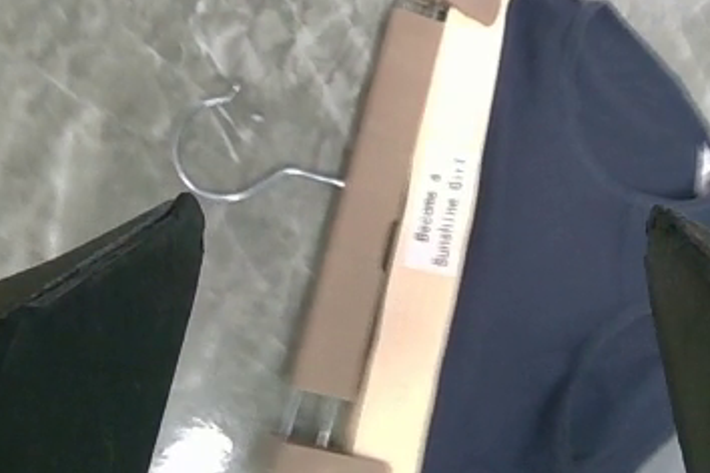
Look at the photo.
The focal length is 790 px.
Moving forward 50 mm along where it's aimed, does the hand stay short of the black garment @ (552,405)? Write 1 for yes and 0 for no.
1
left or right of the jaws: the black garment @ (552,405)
right
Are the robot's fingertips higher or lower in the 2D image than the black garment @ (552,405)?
higher
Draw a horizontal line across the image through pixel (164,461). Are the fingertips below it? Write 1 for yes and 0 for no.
0
